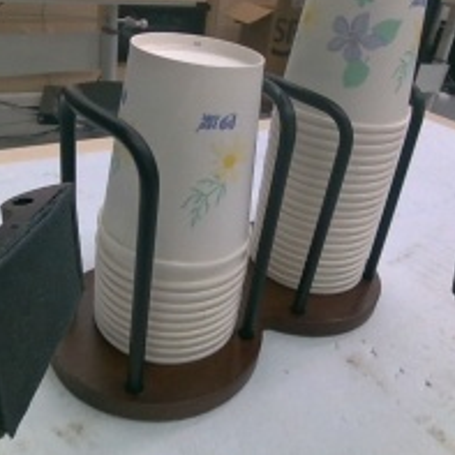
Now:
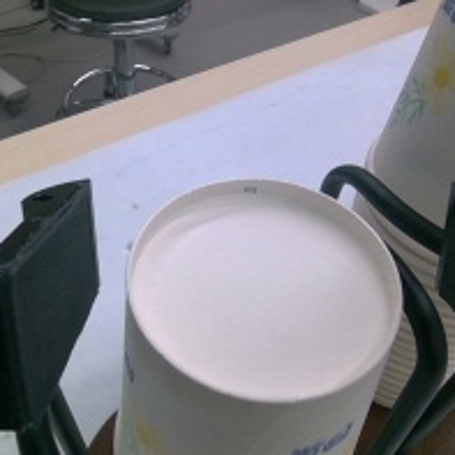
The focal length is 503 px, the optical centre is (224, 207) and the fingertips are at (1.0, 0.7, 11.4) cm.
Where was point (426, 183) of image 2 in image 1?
[309, 79]
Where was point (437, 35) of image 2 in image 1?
out of view
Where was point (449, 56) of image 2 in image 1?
[310, 5]
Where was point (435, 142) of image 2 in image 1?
[306, 52]
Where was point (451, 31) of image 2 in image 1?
out of view
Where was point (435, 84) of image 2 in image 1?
[305, 21]
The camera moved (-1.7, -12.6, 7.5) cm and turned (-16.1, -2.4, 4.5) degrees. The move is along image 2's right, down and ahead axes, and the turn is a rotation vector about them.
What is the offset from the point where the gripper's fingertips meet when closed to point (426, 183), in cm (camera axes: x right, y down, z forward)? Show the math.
In image 1: (309, 79)
Lens distortion: small
With the camera's turn undone = (309, 79) rotated by (16.1, 2.4, -4.5) degrees = (325, -98)
Shift in y = -98 - 183 = -281 px
Pixels from centre = -98 - 207 = -305 px
Depth = (focal length · move down - pixels from centre · move ahead) / shift = (503 · (-12.6) - (-305) · 7.5) / (-281) = (-6337.8 - (-2287.5)) / (-281) = -4050.3 / (-281) = 14.4 cm
Right of the camera = (x - centre x) · depth / focal length = (426 - 224) · 14.4 / 503 = 5.8 cm
Down from the camera = (y - centre y) · depth / focal length = (183 - 207) · 14.4 / 503 = -0.7 cm
Offset = (right, down, depth) - fingertips = (5.8, -0.7, 14.4) - (1.0, 0.7, 11.4) = (4.8, -1.4, 3.0) cm
Would closing now pinch that exact spot? no
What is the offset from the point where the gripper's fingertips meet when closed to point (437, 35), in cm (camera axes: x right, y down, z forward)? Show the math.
In image 1: out of view, so can't triangulate
Depth by eye ≈ 13.5 cm
Right of the camera = (x - centre x) · depth / focal length = (437 - 224) · 13.5 / 503 = 5.7 cm
Down from the camera = (y - centre y) · depth / focal length = (35 - 207) · 13.5 / 503 = -4.6 cm
Offset = (right, down, depth) - fingertips = (5.7, -4.6, 13.5) - (1.0, 0.7, 11.4) = (4.7, -5.3, 2.1) cm
Would closing now pinch that exact spot? no
